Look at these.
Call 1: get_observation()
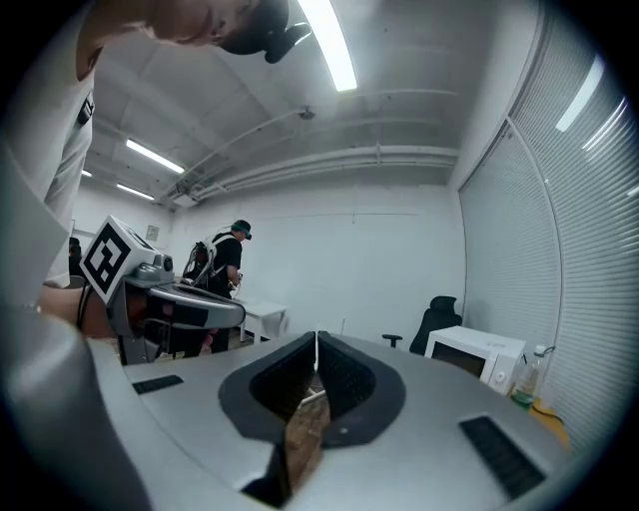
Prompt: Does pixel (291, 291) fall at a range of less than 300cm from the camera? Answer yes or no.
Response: Yes.

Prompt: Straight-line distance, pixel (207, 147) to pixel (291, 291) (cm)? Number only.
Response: 323

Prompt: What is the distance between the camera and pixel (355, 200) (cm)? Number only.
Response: 207

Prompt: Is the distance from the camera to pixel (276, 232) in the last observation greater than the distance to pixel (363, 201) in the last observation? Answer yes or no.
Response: Yes.

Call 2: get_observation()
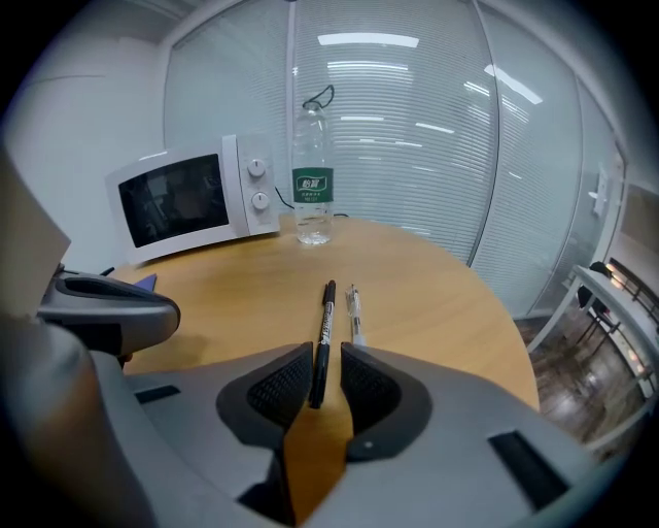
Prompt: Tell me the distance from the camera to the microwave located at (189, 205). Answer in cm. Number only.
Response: 27

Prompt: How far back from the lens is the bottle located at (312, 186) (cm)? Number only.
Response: 28

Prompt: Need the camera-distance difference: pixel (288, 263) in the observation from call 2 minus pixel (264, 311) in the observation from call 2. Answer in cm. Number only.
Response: 10

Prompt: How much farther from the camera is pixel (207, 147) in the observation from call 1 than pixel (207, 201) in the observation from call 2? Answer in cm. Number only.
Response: 189

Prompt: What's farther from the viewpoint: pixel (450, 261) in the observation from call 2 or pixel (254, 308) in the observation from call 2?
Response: pixel (450, 261) in the observation from call 2

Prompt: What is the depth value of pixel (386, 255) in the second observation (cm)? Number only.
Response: 29

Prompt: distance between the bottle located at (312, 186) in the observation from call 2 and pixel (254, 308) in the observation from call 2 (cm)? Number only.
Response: 24

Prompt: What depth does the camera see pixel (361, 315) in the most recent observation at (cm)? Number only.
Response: 16

